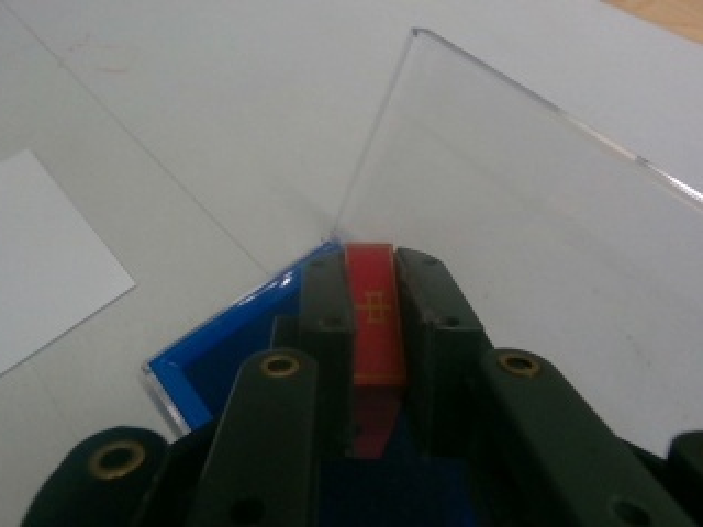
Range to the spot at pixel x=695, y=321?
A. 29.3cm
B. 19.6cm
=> B. 19.6cm
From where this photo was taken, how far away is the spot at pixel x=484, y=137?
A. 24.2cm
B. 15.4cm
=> A. 24.2cm
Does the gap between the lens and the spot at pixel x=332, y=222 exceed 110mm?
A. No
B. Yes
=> B. Yes
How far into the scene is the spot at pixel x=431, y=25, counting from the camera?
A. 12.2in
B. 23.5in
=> A. 12.2in
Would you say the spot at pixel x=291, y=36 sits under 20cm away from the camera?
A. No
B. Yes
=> A. No
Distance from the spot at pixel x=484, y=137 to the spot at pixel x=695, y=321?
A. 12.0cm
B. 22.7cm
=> A. 12.0cm
